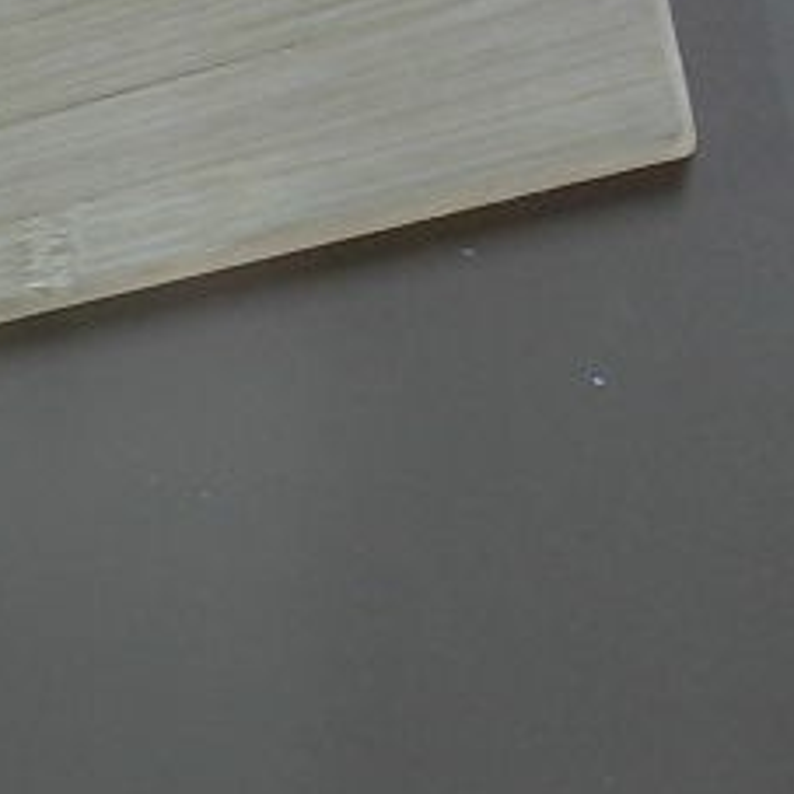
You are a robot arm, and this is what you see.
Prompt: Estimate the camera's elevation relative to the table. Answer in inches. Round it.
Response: 14 inches.

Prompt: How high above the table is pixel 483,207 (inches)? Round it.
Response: 0 inches.

